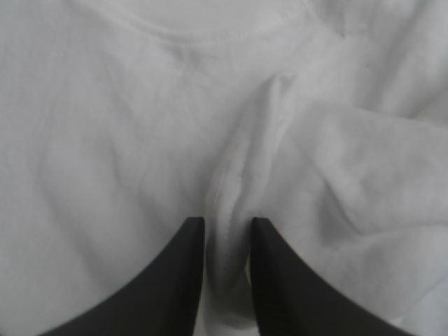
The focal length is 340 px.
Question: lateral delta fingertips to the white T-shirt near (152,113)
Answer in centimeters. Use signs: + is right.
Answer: -3.3

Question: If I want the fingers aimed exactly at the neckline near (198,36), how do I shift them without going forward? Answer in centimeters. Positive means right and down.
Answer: -1.2, -6.7

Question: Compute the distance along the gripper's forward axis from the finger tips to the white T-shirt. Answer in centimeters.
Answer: 4.9

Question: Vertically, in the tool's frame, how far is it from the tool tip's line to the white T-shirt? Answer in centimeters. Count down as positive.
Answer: -3.4

